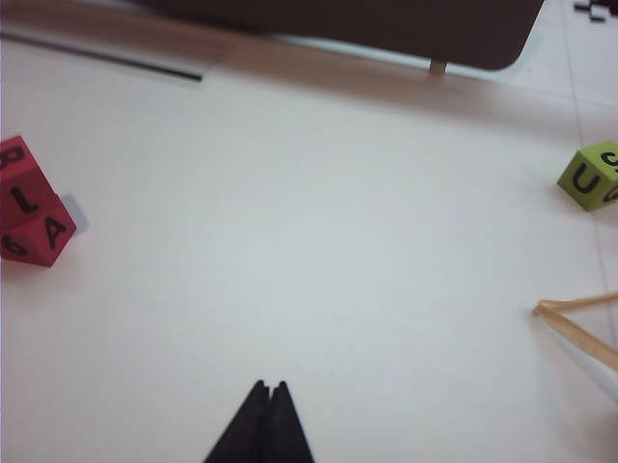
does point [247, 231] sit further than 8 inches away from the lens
yes
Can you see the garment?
no
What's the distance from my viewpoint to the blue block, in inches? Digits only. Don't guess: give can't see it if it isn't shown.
can't see it
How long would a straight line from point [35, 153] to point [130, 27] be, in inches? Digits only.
11.6
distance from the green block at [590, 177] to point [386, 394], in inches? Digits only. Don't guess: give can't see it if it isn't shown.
13.1
